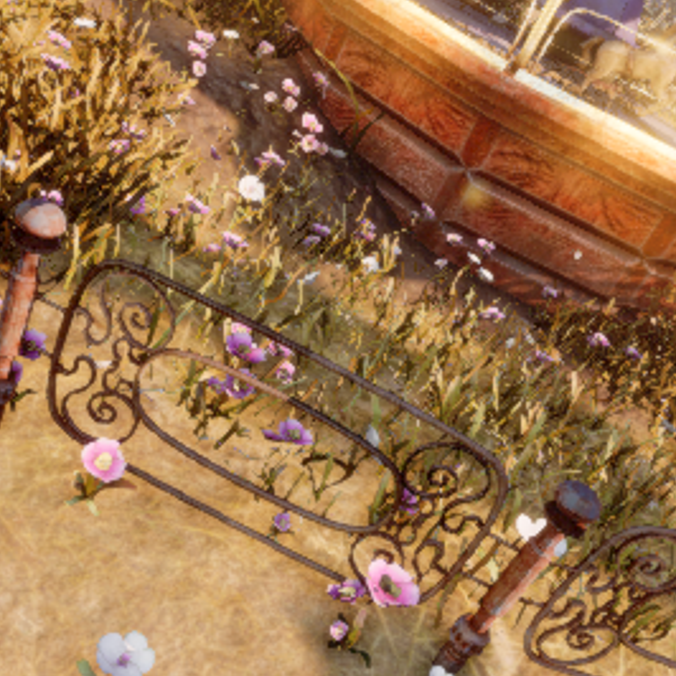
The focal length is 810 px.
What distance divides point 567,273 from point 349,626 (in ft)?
17.1

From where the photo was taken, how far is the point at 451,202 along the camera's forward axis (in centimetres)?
750

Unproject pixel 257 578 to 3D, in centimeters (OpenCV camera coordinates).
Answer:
(-30, 92, 309)

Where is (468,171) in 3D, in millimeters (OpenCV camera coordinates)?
(1183, -1494, 7351)

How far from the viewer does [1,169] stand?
4.32 meters

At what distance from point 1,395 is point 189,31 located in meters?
5.73

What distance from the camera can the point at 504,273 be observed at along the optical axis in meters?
7.66

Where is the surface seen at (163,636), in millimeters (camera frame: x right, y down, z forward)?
(-585, 1008, 2725)

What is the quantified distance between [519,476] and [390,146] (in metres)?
4.07

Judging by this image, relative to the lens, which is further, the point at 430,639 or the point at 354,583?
the point at 430,639

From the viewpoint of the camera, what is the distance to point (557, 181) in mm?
7187

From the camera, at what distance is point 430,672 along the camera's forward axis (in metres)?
2.81

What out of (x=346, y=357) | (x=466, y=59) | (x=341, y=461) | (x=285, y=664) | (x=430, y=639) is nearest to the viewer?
(x=285, y=664)

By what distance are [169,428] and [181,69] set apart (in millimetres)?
4720

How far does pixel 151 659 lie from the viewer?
2.29m

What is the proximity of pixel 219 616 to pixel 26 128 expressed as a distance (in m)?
3.23

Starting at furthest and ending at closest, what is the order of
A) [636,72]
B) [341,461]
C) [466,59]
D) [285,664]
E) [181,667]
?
[636,72]
[466,59]
[341,461]
[285,664]
[181,667]

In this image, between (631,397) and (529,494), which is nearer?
(529,494)

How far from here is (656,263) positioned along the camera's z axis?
7526 mm

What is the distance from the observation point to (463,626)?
2.96m

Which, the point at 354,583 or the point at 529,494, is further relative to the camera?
the point at 529,494

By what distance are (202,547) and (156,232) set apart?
101 inches

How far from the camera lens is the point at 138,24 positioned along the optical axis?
6774 millimetres
